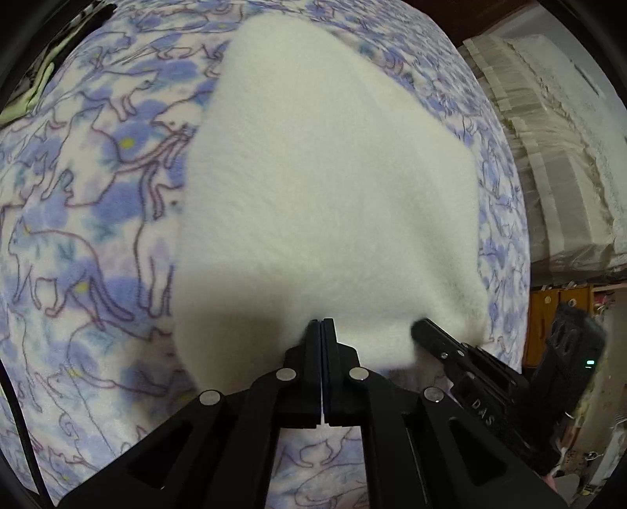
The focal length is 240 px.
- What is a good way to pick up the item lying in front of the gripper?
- Pinch it gently by an edge
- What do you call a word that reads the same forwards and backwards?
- A palindrome
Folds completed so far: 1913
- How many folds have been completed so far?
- 1913 folds have been completed so far.
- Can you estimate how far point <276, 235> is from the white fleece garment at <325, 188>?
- About 5.1 centimeters.
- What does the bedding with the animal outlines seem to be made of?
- Soft, fleecy fabric
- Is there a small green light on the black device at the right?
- Yes, a small green light is lit on it.
